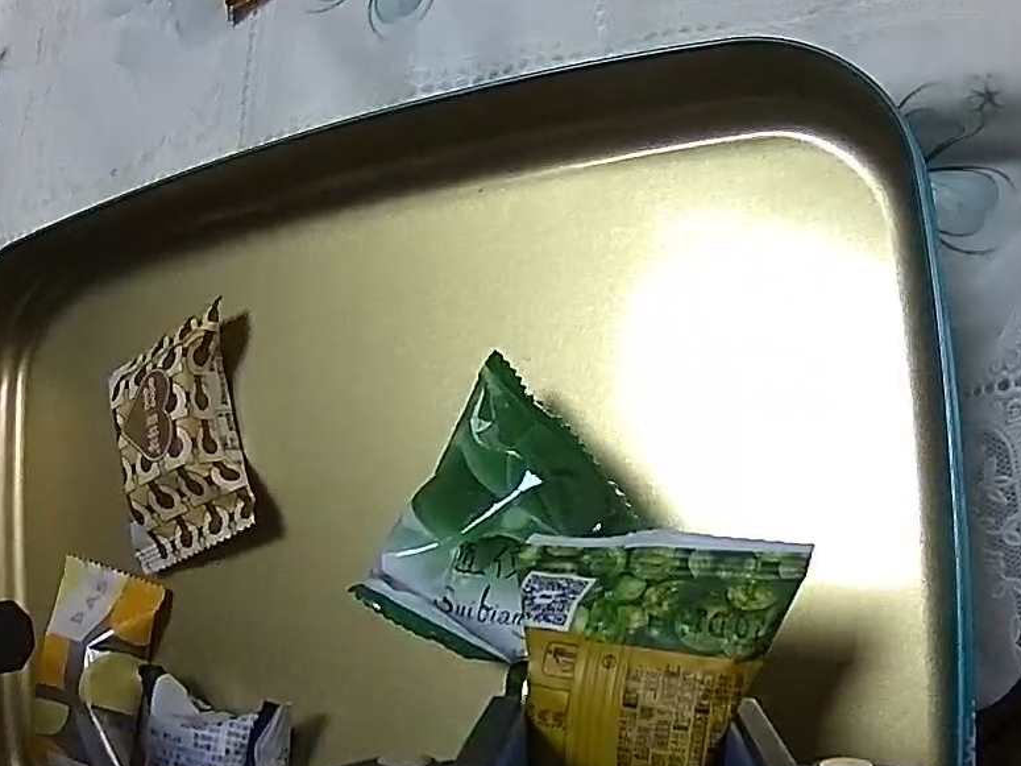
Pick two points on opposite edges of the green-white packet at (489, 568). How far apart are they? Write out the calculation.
Physical span ≈ 5.6 cm
Edges: (444, 645), (571, 431)
Span in the image = √((571 - 444)² + (645 - 431)²) = 249 px
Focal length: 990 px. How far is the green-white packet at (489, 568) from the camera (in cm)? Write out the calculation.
Distance = focal length · physical span / span in the image = 990 · 5.6 / 249 = 22.3 cm
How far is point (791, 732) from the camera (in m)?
0.217
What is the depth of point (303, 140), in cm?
23.8
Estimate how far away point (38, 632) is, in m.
0.291
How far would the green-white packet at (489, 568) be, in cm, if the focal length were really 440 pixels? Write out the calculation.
Distance = focal length · physical span / span in the image = 440 · 5.6 / 249 = 9.9 cm
